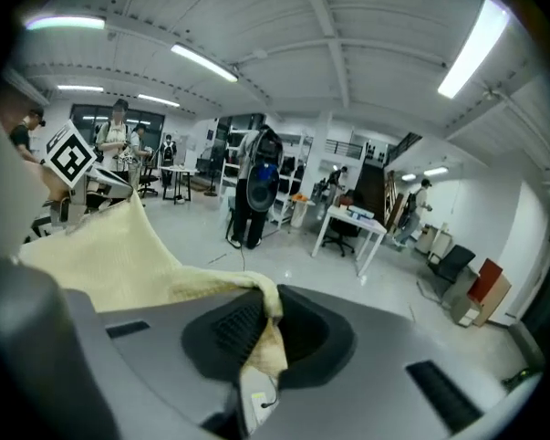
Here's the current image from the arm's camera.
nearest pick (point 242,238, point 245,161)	point 245,161
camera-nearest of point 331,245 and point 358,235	point 358,235
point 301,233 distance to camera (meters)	2.78
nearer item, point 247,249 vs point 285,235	point 247,249
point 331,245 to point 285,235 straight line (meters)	0.93
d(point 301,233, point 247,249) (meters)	1.33
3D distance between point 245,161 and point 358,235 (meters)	2.06
